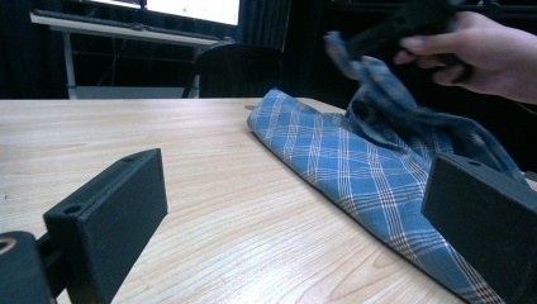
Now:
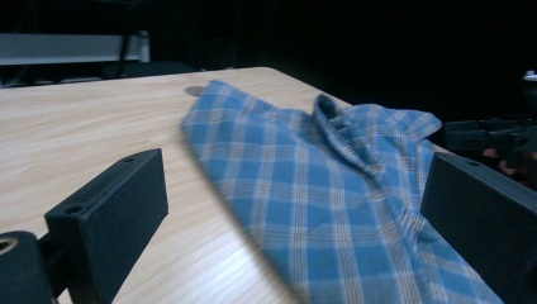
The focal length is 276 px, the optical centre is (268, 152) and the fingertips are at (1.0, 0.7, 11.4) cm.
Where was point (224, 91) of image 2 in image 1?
[281, 96]
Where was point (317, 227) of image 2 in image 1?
[357, 169]
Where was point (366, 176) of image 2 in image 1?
[395, 151]
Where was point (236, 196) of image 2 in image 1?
[293, 156]
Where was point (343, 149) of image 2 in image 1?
[376, 137]
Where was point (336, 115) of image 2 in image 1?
[368, 116]
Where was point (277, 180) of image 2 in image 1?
[325, 146]
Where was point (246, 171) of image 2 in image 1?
[301, 141]
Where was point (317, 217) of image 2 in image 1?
[357, 166]
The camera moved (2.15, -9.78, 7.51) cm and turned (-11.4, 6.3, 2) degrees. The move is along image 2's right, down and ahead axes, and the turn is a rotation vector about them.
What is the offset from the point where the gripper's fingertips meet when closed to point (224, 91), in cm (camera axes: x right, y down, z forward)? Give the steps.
Match in image 1: (281, 96)
Lens distortion: small
With the camera's turn undone = (281, 96) rotated by (11.4, -6.3, -2) degrees = (247, 36)
Shift in y = 36 − 91 = -55 px
Pixels from centre = 36 − 152 = -116 px
Depth = (focal length × move down − pixels from centre × move ahead) ÷ shift = (276 × (-9.78) − (-116) × 7.51) ÷ (-55) = (-2699.28 − (-871.16)) ÷ (-55) = -1828.12 ÷ (-55) = 33.2 cm
Right of the camera = (x − centre x) × depth ÷ focal length = (224 − 268) × 33.2 ÷ 276 = -5.3 cm
Down from the camera = (y − centre y) × depth ÷ focal length = (91 − 152) × 33.2 ÷ 276 = -7.3 cm
From the fingertips = (right, down, depth) − fingertips = (-5.3, -7.3, 33.2) − (1.0, 0.7, 11.4) = (-6.3, -8.0, 21.8) cm
Would the fingertips close on that exact spot? no
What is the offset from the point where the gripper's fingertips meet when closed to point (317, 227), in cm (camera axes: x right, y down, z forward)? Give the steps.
Match in image 1: (357, 169)
Lens distortion: small
With the camera's turn undone = (357, 169) rotated by (11.4, -6.3, -2) degrees = (325, 112)
Shift in y = 112 − 227 = -115 px
Pixels from centre = 112 − 152 = -40 px
Depth = (focal length × move down − pixels from centre × move ahead) ÷ shift = (276 × (-9.78) − (-40) × 7.51) ÷ (-115) = (-2699.28 − (-300.4)) ÷ (-115) = -2398.88 ÷ (-115) = 20.9 cm
Right of the camera = (x − centre x) × depth ÷ focal length = (317 − 268) × 20.9 ÷ 276 = 3.7 cm
Down from the camera = (y − centre y) × depth ÷ focal length = (227 − 152) × 20.9 ÷ 276 = 5.7 cm
From the fingertips = (right, down, depth) − fingertips = (3.7, 5.7, 20.9) − (1.0, 0.7, 11.4) = (2.7, 5.0, 9.5) cm
Would the fingertips close on that exact spot? no
